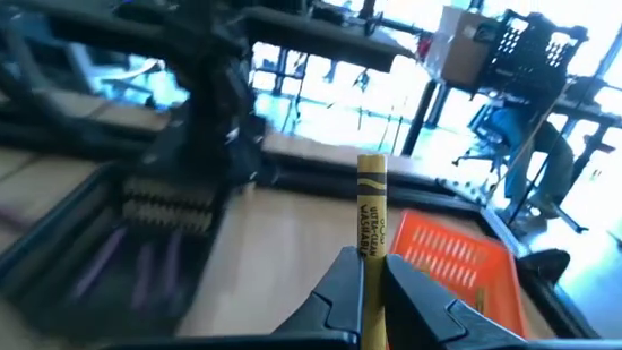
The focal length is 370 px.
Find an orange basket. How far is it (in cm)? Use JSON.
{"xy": [468, 262], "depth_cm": 37.4}
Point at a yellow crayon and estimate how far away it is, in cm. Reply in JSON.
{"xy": [370, 162], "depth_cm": 9.9}
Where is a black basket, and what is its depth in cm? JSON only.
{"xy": [79, 309], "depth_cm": 23.8}
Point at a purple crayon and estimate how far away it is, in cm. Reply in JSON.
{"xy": [111, 244], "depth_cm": 30.5}
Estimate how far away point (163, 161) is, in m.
0.393
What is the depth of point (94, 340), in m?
0.236
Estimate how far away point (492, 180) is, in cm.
281.5
